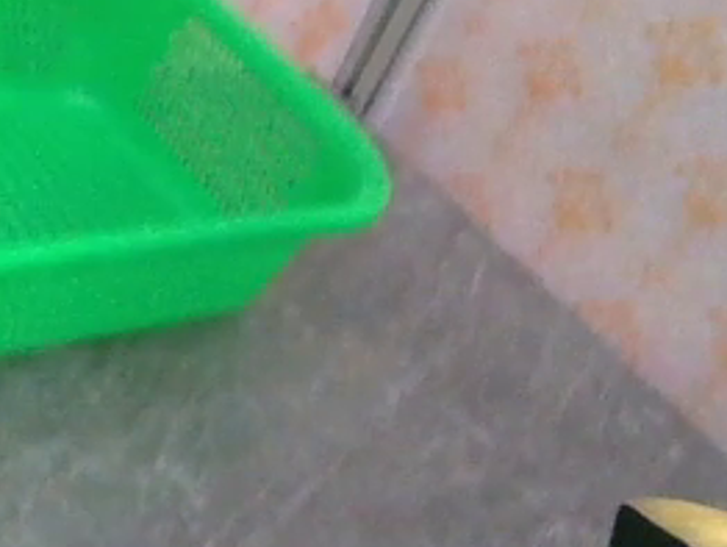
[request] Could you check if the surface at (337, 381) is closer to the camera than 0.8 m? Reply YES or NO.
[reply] YES.
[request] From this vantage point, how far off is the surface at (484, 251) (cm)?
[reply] 75.7 cm.
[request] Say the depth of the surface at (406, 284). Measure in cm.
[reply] 67.9 cm.
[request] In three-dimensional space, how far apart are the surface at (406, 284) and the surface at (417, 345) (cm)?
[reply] 5.7 cm.
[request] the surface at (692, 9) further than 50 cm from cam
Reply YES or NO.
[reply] YES.
